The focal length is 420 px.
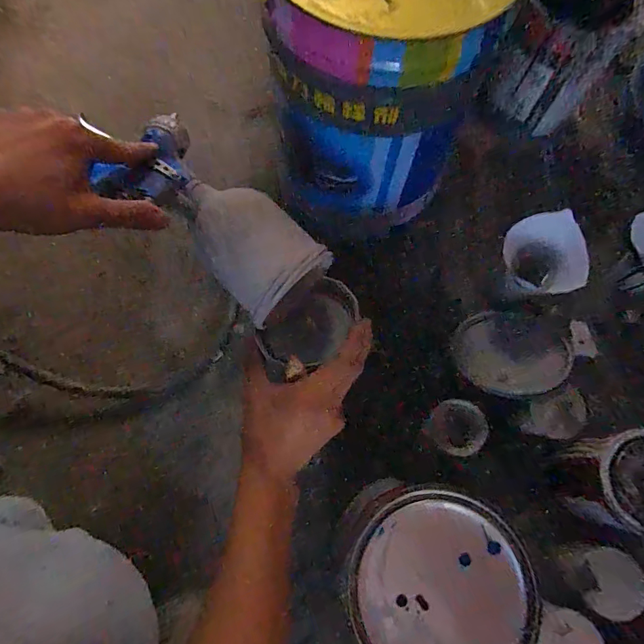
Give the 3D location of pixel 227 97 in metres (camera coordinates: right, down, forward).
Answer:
(-0.099, -0.235, 0.443)

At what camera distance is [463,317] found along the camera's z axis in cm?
59.0

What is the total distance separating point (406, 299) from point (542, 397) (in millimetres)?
211

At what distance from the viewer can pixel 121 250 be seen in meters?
0.359

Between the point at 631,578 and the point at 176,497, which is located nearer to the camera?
the point at 176,497

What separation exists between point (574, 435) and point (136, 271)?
51.4 centimetres

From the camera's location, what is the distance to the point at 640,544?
46.0 centimetres

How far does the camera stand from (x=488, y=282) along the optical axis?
0.596 metres

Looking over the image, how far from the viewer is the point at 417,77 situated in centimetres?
38.9

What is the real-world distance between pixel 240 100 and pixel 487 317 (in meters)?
0.413

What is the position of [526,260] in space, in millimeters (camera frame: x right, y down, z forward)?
(283, -85, 584)

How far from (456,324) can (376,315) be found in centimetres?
11.2

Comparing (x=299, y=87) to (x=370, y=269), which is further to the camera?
(x=370, y=269)

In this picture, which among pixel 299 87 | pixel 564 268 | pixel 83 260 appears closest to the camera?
pixel 83 260

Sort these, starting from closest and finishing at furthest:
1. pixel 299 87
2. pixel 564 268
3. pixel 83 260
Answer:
pixel 83 260 → pixel 299 87 → pixel 564 268

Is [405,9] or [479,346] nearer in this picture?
[405,9]

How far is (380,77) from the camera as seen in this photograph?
384mm

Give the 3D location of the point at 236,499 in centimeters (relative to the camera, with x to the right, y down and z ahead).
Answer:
(-7.9, 16.4, 39.1)

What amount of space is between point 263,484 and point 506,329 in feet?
1.258

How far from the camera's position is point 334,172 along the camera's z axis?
52.3 cm

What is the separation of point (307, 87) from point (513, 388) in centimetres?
42.1

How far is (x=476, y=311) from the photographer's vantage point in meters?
0.590

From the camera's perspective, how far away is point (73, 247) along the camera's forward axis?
0.343 meters
